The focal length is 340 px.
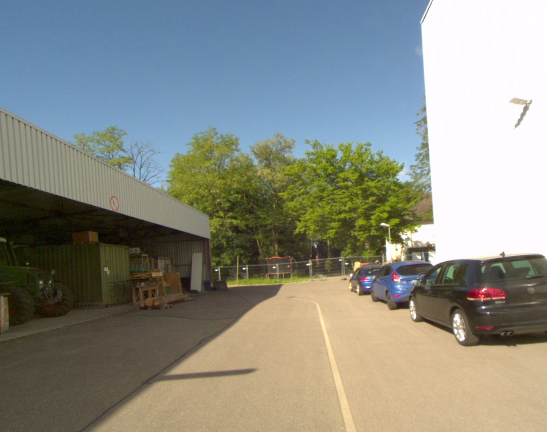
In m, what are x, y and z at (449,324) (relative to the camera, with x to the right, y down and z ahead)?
(3.10, 1.88, 5.52)

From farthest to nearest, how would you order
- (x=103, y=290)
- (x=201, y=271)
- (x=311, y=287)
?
1. (x=201, y=271)
2. (x=311, y=287)
3. (x=103, y=290)

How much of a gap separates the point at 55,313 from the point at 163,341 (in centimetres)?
702

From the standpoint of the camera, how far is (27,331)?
10.1 metres

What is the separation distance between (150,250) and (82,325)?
52.3ft

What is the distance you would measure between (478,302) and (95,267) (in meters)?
15.2

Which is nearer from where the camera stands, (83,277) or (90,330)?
(90,330)

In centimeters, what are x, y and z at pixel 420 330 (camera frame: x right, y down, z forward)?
(345, 264, 739)

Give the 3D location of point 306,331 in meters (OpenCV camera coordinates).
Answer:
(0.89, 3.03, 8.56)

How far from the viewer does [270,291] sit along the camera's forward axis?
23.7 meters

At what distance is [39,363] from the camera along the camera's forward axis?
6368mm

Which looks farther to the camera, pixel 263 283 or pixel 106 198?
pixel 263 283

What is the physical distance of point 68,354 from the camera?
7022 millimetres

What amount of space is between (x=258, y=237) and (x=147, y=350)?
42.8 meters

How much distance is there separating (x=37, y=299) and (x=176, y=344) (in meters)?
6.93

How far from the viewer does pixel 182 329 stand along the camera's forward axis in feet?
30.6

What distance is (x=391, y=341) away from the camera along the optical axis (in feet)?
21.7

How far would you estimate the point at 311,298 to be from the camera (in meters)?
17.4

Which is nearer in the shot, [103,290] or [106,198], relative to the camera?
[106,198]

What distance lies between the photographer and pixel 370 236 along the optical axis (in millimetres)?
39232

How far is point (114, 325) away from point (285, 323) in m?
5.62

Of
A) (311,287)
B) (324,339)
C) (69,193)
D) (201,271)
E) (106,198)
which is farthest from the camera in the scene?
(201,271)

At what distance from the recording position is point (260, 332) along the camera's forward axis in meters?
8.46
